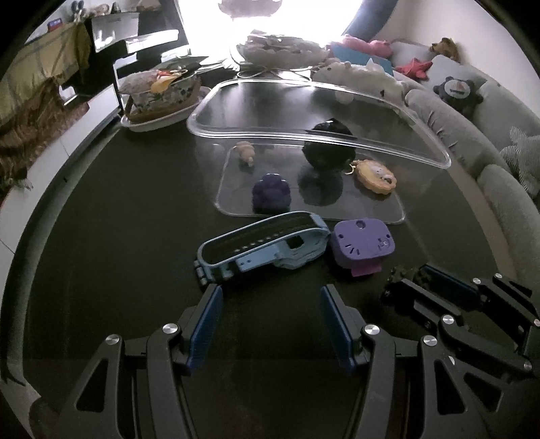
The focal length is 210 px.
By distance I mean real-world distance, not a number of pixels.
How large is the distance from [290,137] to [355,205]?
12.3cm

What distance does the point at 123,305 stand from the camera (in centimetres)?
14.5

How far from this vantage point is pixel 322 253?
17.3 centimetres

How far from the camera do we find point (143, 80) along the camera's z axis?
274 millimetres

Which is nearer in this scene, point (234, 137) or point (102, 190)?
point (234, 137)

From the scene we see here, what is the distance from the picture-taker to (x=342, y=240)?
158 millimetres

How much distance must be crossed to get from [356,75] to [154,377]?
1.993 ft

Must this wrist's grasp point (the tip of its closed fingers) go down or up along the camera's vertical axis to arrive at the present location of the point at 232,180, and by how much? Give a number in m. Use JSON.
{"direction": "up", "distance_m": 0.080}

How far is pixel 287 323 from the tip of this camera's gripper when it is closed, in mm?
39

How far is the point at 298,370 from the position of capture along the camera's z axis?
5.04 inches

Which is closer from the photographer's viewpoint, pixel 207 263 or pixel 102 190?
pixel 207 263

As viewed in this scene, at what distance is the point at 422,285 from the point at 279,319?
10.8 cm

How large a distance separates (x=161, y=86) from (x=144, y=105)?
7.0cm

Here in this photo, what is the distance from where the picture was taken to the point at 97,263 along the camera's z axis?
6.44 inches

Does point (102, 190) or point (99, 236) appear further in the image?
point (102, 190)

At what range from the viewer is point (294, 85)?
20.2cm

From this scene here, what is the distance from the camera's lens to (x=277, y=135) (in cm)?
12.0

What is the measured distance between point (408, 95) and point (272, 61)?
99.0 centimetres

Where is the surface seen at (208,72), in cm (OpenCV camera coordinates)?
(-16.7, -43.4, 41.5)

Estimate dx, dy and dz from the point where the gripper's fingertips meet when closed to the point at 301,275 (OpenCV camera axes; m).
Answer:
(0.026, -0.001, 0.040)

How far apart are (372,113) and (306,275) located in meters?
0.23

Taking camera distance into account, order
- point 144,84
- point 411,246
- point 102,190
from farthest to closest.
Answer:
point 144,84
point 102,190
point 411,246

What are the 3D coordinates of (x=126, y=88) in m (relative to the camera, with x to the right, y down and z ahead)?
(-0.288, -0.292, 0.260)

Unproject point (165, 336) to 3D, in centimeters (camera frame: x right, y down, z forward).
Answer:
(-4.3, 4.2, 7.0)

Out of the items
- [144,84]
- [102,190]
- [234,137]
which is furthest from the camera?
[144,84]

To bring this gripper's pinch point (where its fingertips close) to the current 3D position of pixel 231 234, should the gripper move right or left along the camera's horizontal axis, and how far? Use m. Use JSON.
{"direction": "left", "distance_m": 0.026}

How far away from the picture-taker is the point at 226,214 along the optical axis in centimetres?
20.2
